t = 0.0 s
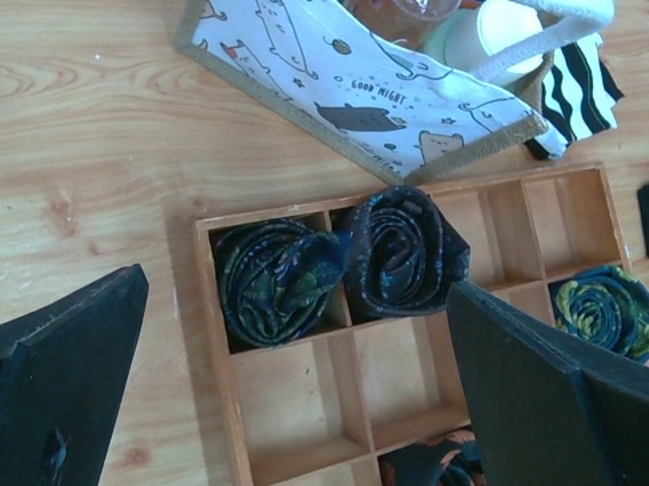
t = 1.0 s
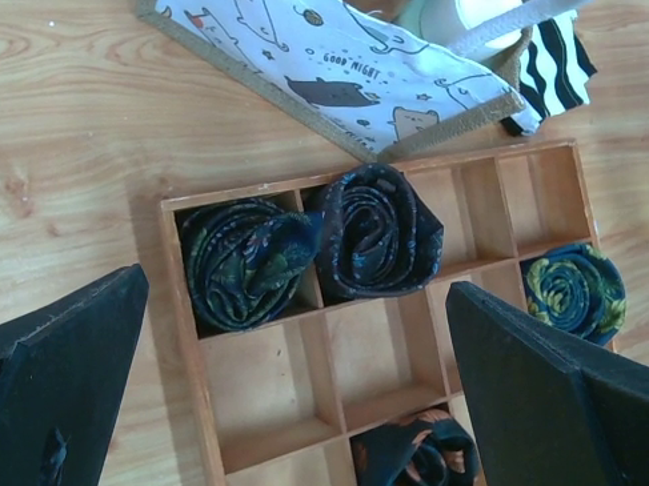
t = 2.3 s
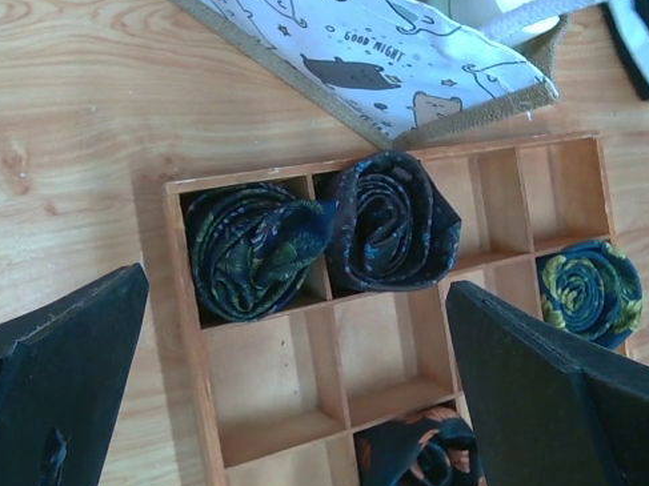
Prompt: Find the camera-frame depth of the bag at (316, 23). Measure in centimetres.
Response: ~27 cm

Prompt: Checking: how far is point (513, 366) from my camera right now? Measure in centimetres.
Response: ~11 cm

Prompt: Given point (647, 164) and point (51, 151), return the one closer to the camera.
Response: point (51, 151)

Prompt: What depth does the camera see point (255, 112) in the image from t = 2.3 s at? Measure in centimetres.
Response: ~36 cm

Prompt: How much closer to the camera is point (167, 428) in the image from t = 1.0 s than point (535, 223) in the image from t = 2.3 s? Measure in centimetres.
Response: 10 cm

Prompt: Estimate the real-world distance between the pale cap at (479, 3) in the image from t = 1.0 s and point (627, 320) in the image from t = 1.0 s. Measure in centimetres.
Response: ~38 cm

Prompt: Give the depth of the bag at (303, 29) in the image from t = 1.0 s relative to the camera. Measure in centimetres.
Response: ~28 cm

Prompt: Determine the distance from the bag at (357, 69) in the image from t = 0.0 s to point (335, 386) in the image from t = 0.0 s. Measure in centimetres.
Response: ~23 cm

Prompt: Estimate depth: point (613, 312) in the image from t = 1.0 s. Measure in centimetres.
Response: ~43 cm

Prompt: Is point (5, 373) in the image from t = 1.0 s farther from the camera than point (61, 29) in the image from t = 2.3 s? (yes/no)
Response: no

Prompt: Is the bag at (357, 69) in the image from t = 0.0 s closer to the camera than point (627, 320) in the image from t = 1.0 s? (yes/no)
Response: yes

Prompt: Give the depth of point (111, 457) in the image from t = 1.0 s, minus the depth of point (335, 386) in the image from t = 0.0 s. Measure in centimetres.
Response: -6 cm

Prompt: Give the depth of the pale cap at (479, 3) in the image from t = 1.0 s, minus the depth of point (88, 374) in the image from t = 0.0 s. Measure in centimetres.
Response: 16 cm

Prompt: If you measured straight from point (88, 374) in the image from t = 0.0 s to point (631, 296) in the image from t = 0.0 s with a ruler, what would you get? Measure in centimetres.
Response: ~43 cm

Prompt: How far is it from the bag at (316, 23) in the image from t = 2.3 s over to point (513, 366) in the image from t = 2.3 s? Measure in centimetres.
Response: ~22 cm

